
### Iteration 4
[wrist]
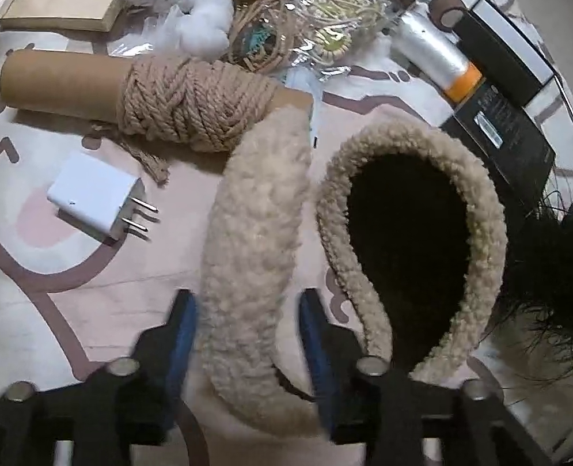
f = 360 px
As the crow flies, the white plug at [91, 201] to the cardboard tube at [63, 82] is 0.08 metres.
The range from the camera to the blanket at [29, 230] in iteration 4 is 0.17 metres.

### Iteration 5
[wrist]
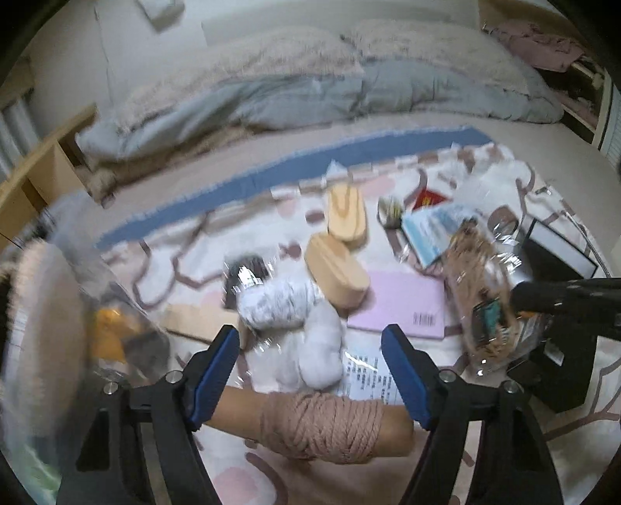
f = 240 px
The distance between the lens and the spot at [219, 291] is 0.26 metres.
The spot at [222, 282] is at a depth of 0.27 metres.
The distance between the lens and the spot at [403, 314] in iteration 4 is 0.20 metres.
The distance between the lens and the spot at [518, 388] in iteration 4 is 0.24 metres.
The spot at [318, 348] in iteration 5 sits 0.18 metres from the camera.
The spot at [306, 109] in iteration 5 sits 0.47 metres from the camera.
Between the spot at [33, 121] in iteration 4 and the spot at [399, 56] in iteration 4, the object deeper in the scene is the spot at [399, 56] in iteration 4.
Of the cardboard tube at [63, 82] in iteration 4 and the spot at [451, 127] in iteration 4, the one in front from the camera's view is the cardboard tube at [63, 82] in iteration 4.
